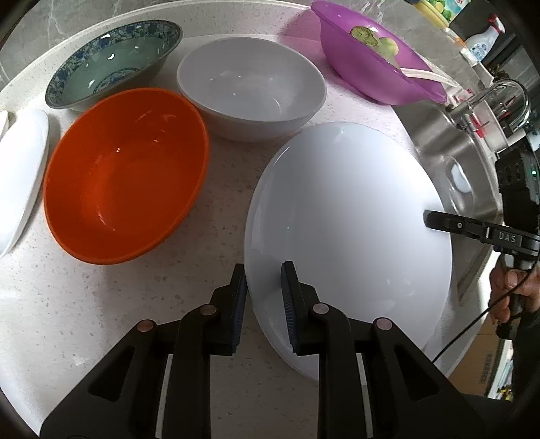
Input: How far away from the viewer does the white bowl seen at (249, 90) sit? Tell me briefly.
Output: Close to 6.3 in.
Input: How far are the orange bowl seen at (125, 192) and point (160, 209) from each other? Tell me briefly.
Output: ~1.2 in
Input: How far away does point (320, 190) sit from the point where this was shot? Tell me briefly.
Output: About 5.4 in from the camera.
Input: The orange bowl seen at (125, 192) or the large white plate seen at (351, 216), farther from camera? Tell me briefly.
Output: That's the large white plate.
Input: Estimate the camera's range to point (422, 186). Tell me briefly.
Output: 6.1 in, roughly.
Input: Estimate depth: the purple bowl seen at (374, 60). Tell me briefly.
Output: The camera is 4.8 in from the purple bowl seen at (374, 60).
